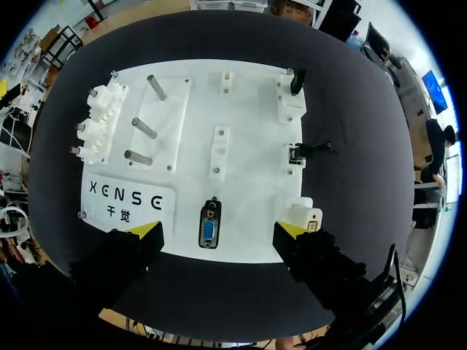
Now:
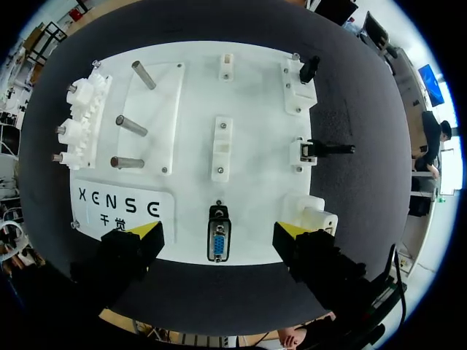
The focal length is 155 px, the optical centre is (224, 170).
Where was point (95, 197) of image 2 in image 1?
[105, 189]
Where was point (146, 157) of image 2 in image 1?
[154, 157]
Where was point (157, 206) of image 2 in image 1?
[160, 200]
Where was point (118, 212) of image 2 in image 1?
[124, 204]
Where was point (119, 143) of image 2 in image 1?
[132, 142]
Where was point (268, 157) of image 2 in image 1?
[260, 160]
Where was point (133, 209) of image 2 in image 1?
[139, 202]
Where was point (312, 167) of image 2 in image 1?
[303, 170]
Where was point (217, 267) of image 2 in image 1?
[213, 262]
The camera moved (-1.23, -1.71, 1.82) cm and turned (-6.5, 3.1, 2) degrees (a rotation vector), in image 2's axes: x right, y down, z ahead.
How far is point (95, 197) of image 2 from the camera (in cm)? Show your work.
Match in image 1: (105, 189)
Lens distortion: too large to triangulate
Depth ≈ 12.9 cm
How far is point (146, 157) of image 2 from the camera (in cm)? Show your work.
Match in image 1: (154, 157)
Lens distortion: too large to triangulate
Depth ≈ 12.9 cm
